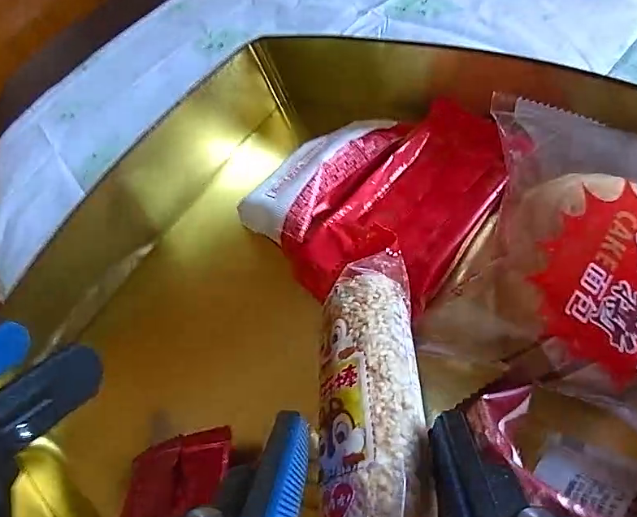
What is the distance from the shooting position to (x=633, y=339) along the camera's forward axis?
11.3 cm

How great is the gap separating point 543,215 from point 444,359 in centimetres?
6.6

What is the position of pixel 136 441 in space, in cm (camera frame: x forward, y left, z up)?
(20.2, 8.3, -8.0)

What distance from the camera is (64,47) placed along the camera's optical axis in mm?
670

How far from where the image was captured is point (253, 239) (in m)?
0.247

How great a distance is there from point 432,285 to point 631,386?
0.281 ft

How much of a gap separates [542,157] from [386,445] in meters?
0.119

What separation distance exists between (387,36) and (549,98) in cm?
17.2

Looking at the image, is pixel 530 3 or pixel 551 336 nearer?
pixel 551 336

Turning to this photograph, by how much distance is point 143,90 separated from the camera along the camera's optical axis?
417 mm

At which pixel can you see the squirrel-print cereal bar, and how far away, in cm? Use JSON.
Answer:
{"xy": [372, 373], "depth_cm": 12.2}

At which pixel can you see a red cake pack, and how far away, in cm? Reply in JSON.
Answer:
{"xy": [606, 275], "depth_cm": 12.0}

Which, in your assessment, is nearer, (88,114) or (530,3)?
(530,3)

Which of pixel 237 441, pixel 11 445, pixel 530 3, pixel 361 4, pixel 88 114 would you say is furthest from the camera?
pixel 88 114

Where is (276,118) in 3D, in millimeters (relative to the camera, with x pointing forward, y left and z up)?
(304, 27, 88)

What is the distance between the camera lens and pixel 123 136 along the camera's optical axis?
0.374m

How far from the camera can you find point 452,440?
9.9 centimetres

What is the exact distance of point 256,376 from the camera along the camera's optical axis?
0.657 feet

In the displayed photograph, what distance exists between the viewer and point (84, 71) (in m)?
0.530
